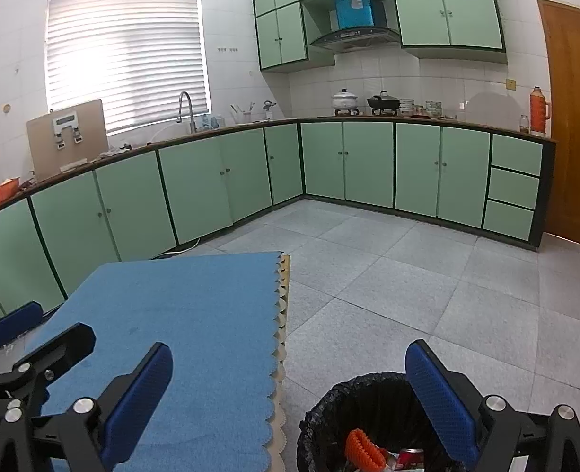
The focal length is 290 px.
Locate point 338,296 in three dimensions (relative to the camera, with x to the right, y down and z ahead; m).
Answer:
(0.233, 0.286, 1.348)

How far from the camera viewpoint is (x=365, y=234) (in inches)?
77.75

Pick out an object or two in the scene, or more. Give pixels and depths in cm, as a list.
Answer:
- black-lined trash bin [336, 416]: 51.2 cm
- red can [410, 458]: 46.5 cm
- blue cloth [194, 316]: 48.4 cm

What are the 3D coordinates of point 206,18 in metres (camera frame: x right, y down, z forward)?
(-0.780, -2.087, 2.118)

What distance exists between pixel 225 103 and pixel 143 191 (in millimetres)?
1349

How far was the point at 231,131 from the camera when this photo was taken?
2050 millimetres

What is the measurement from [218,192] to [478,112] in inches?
86.59

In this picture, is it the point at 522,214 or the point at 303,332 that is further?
the point at 522,214

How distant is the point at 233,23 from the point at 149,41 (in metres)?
0.938

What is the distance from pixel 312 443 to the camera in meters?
0.436

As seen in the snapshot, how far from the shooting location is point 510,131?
4.527 feet

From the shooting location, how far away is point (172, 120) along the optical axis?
2199 millimetres

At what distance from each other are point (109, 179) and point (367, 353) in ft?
5.395

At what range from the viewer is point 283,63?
251.0 cm

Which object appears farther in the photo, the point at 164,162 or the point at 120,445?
the point at 164,162

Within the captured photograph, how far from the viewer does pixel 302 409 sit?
0.805 metres

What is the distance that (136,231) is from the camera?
5.498 ft

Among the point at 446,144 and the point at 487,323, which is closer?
the point at 487,323
